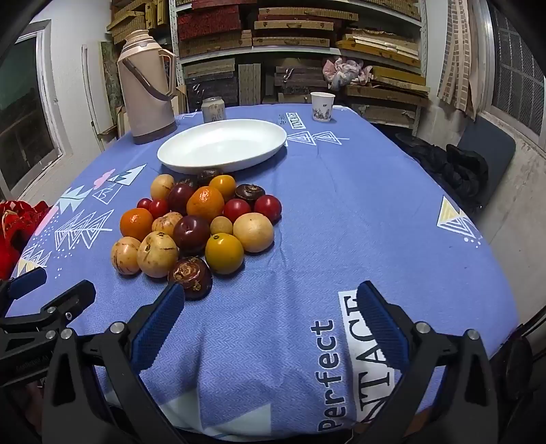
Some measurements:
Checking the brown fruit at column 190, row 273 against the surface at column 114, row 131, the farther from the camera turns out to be the surface at column 114, row 131.
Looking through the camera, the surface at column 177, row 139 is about 412mm away.
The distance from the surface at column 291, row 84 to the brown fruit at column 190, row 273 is 1499mm.
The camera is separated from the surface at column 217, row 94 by 1297mm.
